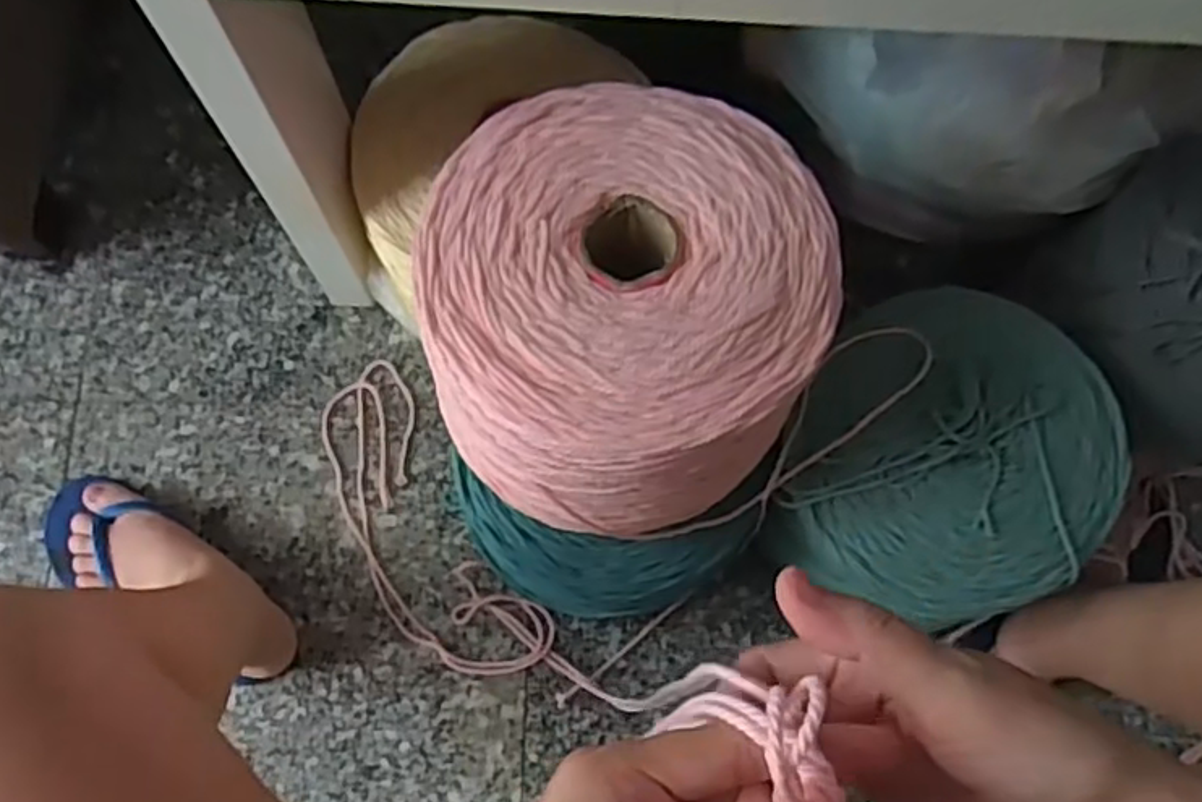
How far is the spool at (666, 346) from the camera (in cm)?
52.3
